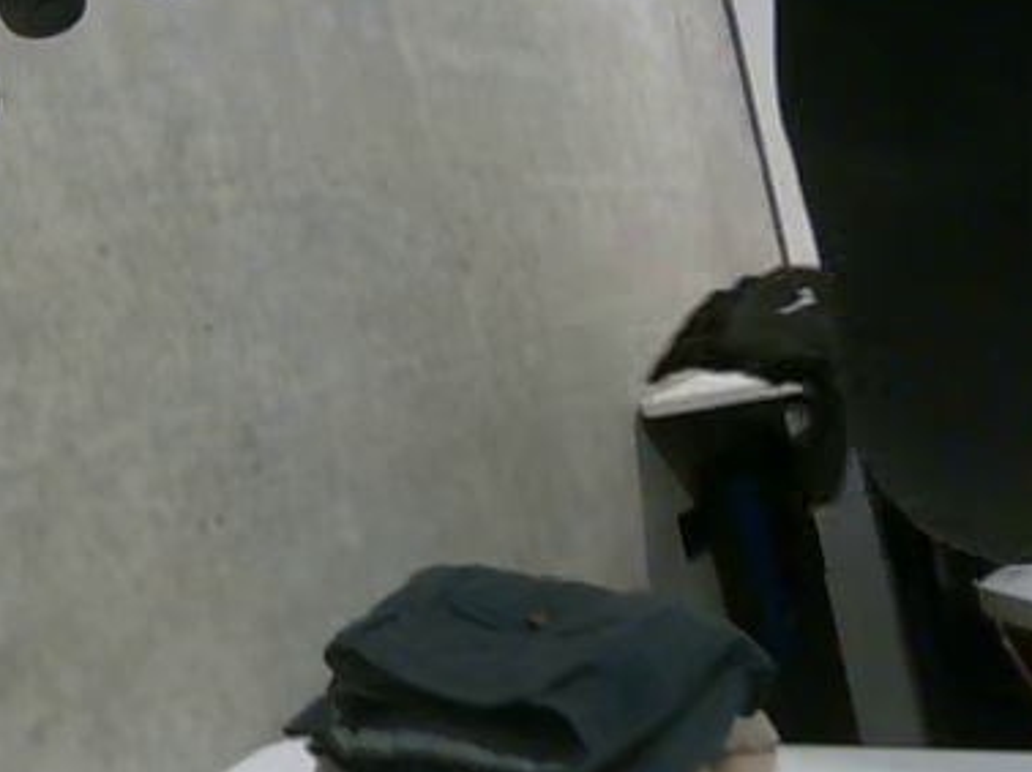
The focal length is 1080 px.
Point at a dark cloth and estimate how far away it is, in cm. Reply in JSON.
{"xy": [588, 699], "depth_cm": 52.6}
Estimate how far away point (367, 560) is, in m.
1.146
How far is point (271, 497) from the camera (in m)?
1.045
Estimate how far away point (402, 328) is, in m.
1.271
